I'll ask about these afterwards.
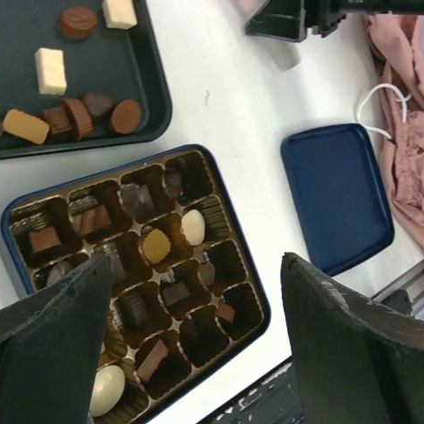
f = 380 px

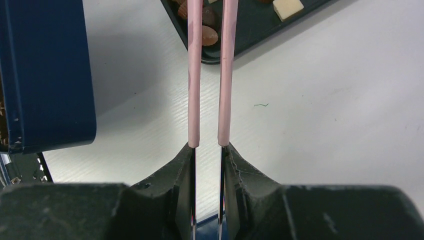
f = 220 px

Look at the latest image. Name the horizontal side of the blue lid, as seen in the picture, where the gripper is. Right
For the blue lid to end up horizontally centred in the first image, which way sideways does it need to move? Left
